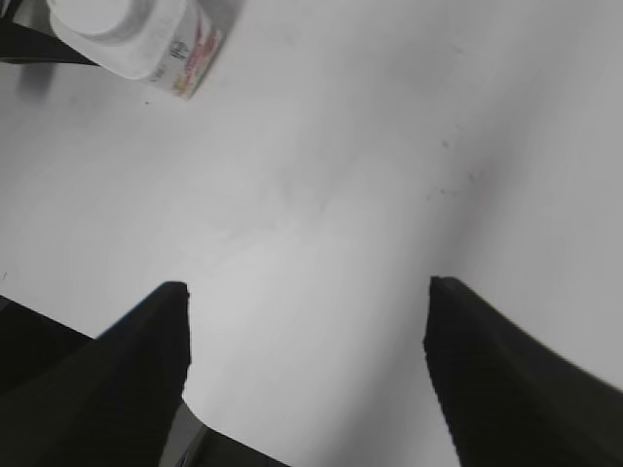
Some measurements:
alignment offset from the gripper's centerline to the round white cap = 0.10 m to the left; 0.07 m up
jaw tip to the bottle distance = 0.17 m
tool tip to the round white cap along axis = 0.14 m
